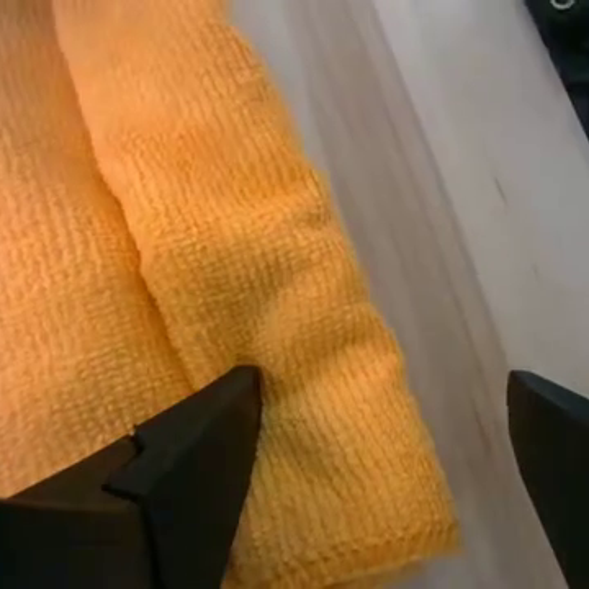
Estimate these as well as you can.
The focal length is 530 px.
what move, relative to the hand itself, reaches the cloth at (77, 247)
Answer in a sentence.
The gripper-frame move from the fingertips to the cloth at (77, 247) is 6.2 cm left, 2.9 cm up and 0.7 cm forward.
